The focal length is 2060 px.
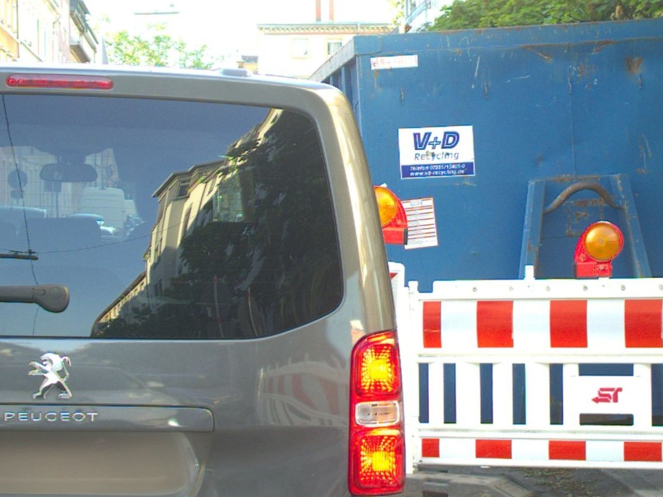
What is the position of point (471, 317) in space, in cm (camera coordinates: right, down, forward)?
(74, 37, 1093)

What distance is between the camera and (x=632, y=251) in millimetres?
12258

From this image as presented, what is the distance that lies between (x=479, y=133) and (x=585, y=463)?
93.7 inches

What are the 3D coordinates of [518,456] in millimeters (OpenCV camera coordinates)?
(987, 1090, 10874)

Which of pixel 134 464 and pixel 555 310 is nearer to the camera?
pixel 134 464

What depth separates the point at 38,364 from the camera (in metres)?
4.91

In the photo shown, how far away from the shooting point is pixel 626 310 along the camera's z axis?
35.0ft

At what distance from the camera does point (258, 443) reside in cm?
498

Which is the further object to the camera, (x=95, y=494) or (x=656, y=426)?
(x=656, y=426)

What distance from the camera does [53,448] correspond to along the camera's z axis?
491 cm

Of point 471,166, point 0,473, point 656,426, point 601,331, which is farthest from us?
point 656,426

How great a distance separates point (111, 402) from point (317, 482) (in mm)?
540

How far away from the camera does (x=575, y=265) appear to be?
1229 centimetres

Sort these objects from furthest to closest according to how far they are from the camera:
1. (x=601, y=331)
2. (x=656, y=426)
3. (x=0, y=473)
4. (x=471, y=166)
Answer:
(x=656, y=426)
(x=471, y=166)
(x=601, y=331)
(x=0, y=473)

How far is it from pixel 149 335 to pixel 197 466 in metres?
0.34

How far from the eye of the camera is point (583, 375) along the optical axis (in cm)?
1234

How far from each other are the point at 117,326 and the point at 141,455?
0.32 metres

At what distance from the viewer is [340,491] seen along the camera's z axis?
501cm

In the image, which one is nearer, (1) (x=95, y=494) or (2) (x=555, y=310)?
(1) (x=95, y=494)

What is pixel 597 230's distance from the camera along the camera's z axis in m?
12.3

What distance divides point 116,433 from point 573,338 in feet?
20.1

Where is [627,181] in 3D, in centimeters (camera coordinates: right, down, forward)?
(176, -40, 1229)

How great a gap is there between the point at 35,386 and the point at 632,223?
7867 millimetres
